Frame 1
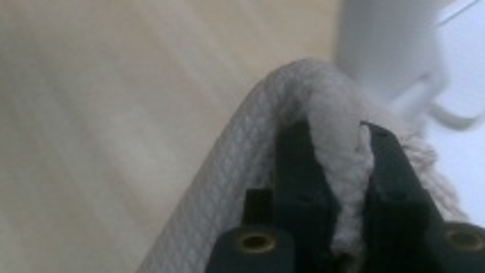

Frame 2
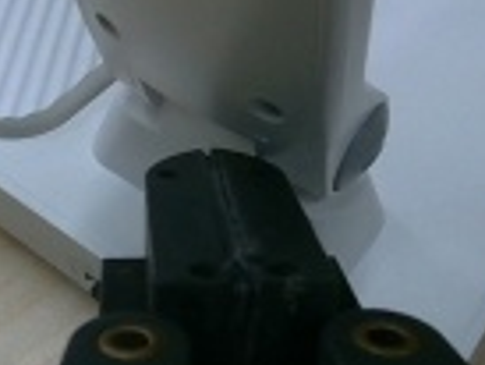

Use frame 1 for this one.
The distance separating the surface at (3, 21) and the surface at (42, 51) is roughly 2.0 centimetres.
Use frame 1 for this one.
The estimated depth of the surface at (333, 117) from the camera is 9.0 centimetres.
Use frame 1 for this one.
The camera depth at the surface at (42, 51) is 18.3 centimetres.
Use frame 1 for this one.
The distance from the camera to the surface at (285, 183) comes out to 7.9 centimetres.
